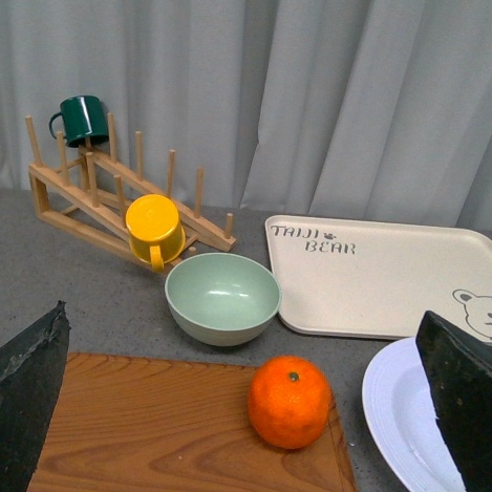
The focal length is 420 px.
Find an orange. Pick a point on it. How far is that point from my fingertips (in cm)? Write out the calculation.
Where the fingertips would meet: pixel (243, 322), depth ~ 10.2 cm
Orange: pixel (289, 401), depth ~ 34.7 cm
Ahead = object depth - fingertip depth = 34.7 - 10.2 = 24.5 cm
Right of the fingertips ~ 6.3 cm
Down from the fingertips ~ 11.0 cm
Distance = sqrt(ahead**2 + right**2 + down**2) = sqrt(24.5**2 + 6.3**2 + 11.0**2) = 27.6 cm
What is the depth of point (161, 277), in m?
0.596
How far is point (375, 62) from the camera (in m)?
0.608
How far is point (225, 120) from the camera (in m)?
0.684
